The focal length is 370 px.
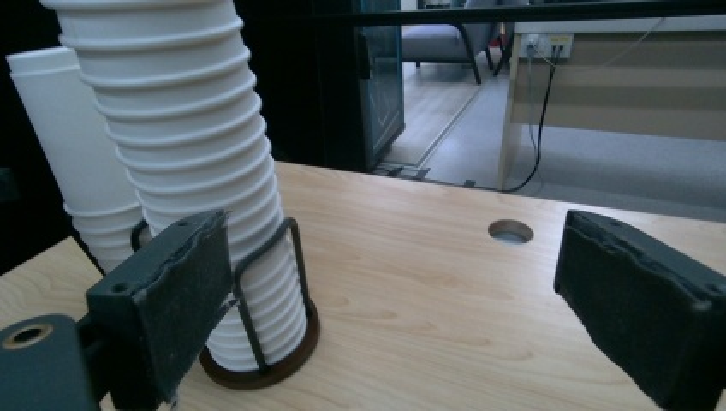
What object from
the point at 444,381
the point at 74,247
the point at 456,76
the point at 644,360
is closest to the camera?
the point at 644,360

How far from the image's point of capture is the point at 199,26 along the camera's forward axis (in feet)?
0.57

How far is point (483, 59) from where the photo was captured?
3.68 meters

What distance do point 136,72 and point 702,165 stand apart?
2394 mm

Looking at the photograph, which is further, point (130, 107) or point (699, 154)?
point (699, 154)

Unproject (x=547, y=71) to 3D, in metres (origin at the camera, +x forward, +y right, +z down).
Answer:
(1.385, 0.694, -0.502)

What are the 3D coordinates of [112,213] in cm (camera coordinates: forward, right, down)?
(27.4, -18.5, 0.6)

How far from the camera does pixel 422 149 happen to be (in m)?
2.19

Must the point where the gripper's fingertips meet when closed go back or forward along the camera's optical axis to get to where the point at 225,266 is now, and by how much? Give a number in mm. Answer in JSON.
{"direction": "back", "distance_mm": 20}

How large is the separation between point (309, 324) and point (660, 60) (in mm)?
1503

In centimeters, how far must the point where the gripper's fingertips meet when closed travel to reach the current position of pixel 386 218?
36.9

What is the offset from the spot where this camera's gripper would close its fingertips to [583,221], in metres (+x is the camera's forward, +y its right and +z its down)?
(-0.030, 0.041, -0.003)

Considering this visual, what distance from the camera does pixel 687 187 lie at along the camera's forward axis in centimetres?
164.4

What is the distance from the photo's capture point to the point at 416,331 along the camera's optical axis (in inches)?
12.95

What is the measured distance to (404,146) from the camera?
224.4cm

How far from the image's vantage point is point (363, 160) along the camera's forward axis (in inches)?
70.16

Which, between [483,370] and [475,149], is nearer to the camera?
[483,370]

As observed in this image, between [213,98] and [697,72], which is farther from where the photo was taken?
[697,72]

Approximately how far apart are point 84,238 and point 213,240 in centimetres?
28.0

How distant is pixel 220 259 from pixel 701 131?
5.664 feet

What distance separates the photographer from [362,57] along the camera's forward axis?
1.58 m

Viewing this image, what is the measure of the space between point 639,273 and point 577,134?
2.50 metres

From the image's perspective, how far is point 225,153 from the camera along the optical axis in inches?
8.02

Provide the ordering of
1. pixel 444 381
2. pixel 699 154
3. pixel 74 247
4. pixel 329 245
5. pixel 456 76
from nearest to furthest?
pixel 444 381 < pixel 329 245 < pixel 74 247 < pixel 699 154 < pixel 456 76

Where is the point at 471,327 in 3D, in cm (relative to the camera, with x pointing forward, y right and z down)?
(32.8, 9.7, 10.8)

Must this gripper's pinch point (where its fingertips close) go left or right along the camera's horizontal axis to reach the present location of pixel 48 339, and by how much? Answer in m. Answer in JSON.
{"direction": "left", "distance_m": 0.055}
